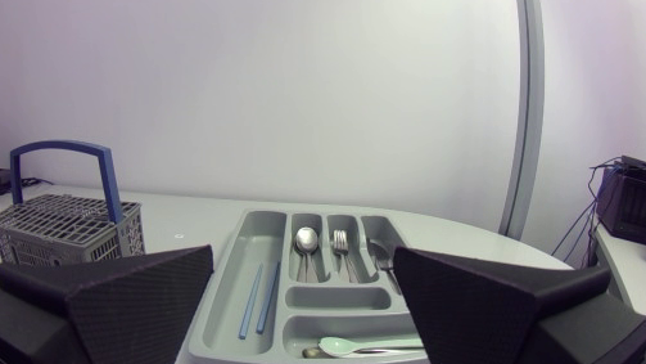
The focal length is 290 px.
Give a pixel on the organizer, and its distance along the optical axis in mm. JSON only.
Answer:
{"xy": [349, 301], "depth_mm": 338}

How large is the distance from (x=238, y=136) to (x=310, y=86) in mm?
236

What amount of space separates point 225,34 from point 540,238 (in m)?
1.328

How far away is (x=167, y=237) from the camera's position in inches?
20.16

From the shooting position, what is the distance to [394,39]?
72.7 cm

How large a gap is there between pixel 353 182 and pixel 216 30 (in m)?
0.573

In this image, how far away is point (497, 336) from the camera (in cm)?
5.4

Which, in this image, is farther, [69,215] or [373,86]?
[373,86]

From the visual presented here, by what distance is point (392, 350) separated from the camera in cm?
28.1

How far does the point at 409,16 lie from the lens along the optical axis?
711mm

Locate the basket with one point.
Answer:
(49, 234)

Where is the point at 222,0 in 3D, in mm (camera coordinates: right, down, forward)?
(-270, -501, 660)

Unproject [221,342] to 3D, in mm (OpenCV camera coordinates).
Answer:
(-110, 179, 275)

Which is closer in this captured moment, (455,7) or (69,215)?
(69,215)

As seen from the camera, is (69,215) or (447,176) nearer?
(69,215)

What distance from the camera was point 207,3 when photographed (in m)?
0.657

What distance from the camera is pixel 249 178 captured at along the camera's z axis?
79.3 cm

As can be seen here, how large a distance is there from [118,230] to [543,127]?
3.866 ft

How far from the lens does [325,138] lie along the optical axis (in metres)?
0.782
